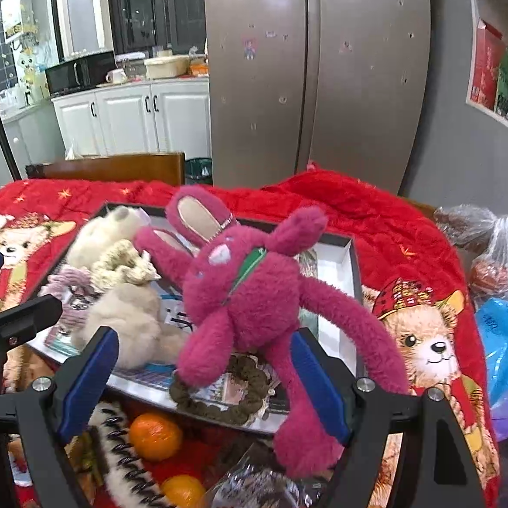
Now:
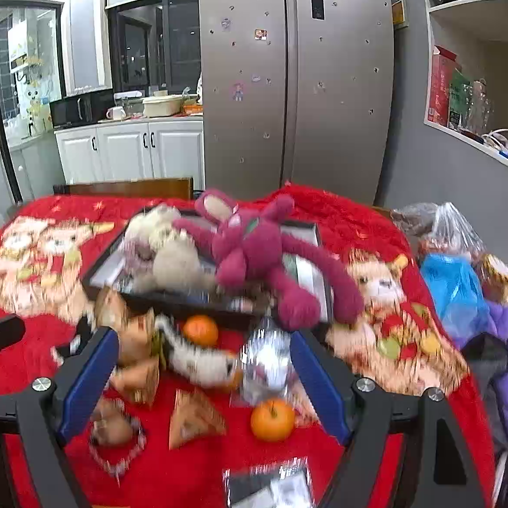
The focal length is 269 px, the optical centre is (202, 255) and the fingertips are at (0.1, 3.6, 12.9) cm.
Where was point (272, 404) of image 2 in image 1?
out of view
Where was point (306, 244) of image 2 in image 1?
[337, 296]
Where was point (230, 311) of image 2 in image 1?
[201, 417]
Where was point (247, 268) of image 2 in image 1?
[235, 345]
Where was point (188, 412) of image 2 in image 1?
out of view
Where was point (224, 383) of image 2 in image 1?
out of view
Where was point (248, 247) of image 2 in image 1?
[239, 306]
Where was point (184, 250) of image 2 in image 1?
[141, 295]
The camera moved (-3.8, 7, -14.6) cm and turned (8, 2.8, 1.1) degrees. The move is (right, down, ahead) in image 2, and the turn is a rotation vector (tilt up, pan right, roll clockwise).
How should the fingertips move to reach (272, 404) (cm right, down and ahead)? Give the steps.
Same point in image 1: out of view, so can't triangulate
Depth ≈ 20.3 cm
Right of the camera ≈ 6.1 cm
Down from the camera ≈ 13.0 cm
Offset = (right, down, depth) - fingertips = (6.1, 13.0, 20.3) - (0.1, 3.6, 12.9) = (6.0, 9.4, 7.4) cm
Would the fingertips close on that exact spot? no
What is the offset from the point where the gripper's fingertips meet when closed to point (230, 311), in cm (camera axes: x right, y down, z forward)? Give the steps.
Same point in image 1: (201, 417)
Lens distortion: too large to triangulate
Depth ≈ 28.3 cm
Right of the camera = (x - centre x) × depth / focal length = (230 - 202) × 28.3 / 269 = 2.9 cm
Down from the camera = (y - centre y) × depth / focal length = (311 - 255) × 28.3 / 269 = 5.9 cm
Offset = (right, down, depth) - fingertips = (2.9, 5.9, 28.3) - (0.1, 3.6, 12.9) = (2.8, 2.3, 15.4) cm
Would the fingertips close on that exact spot? no
